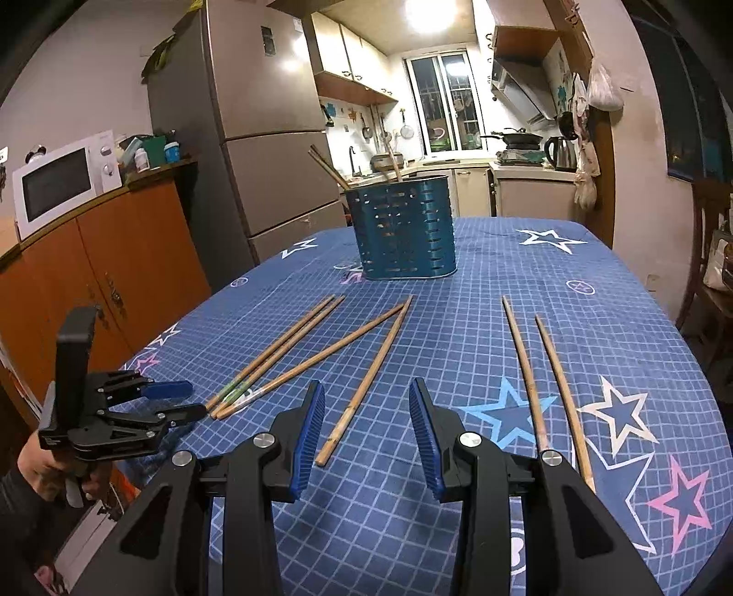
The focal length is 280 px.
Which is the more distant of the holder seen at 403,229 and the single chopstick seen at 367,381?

The holder

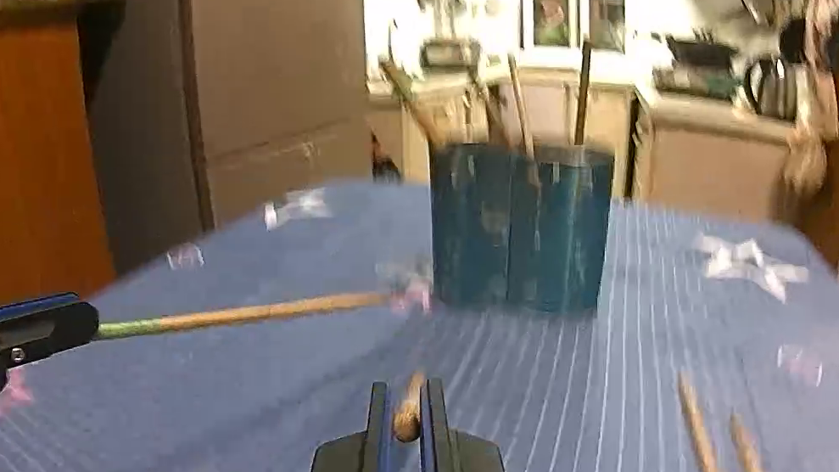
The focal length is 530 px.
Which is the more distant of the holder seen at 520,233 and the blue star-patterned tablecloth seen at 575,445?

The holder

